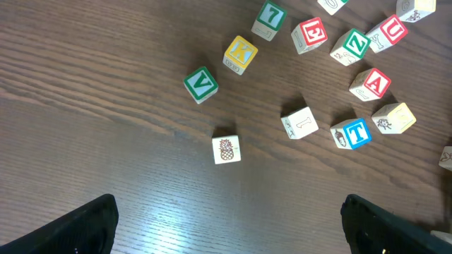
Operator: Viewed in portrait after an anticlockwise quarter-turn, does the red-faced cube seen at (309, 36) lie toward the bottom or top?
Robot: Top.
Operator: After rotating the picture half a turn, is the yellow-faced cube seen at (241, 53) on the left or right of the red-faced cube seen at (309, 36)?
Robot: Right.
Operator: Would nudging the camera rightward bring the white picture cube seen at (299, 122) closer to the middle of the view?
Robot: Yes.
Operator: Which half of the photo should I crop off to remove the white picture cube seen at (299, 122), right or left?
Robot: Right.
